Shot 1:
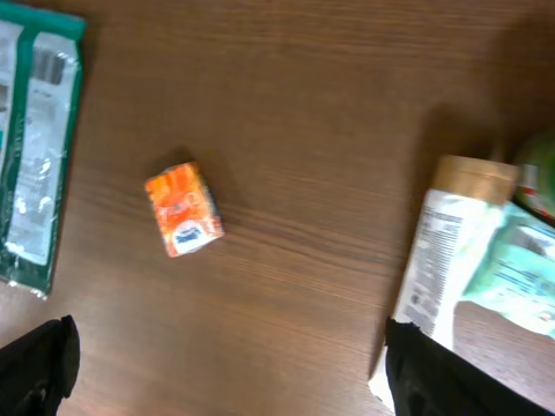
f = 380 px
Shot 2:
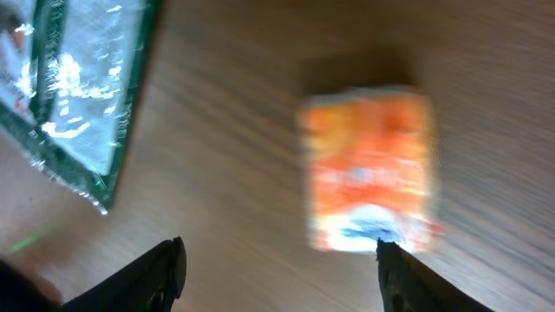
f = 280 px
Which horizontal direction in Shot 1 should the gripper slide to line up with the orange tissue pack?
Left
